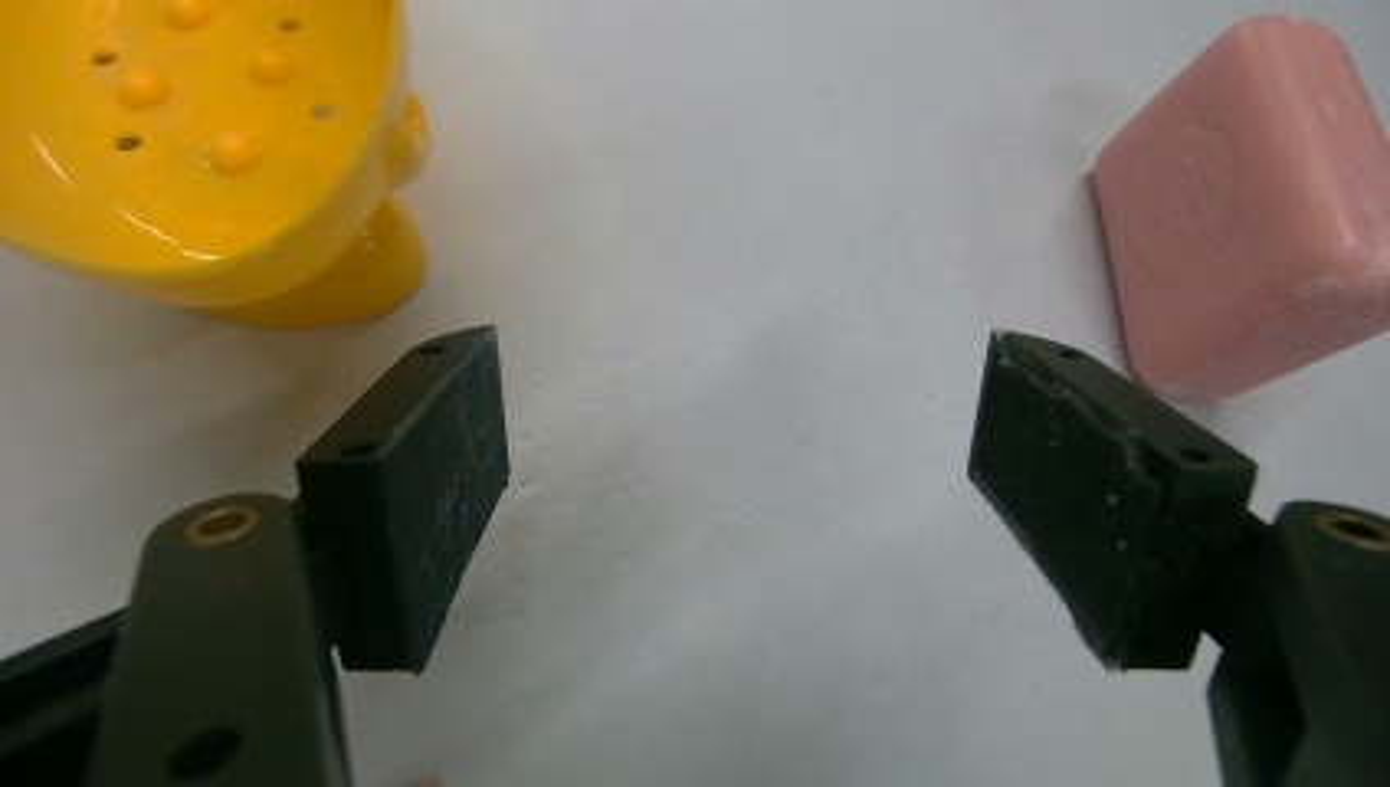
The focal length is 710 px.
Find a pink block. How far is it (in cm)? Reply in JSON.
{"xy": [1244, 172], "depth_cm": 14.8}
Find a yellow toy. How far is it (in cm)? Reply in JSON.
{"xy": [214, 132], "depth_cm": 12.6}
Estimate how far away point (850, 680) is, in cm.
12.9
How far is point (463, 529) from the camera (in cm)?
9.1
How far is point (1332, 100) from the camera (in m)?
0.147
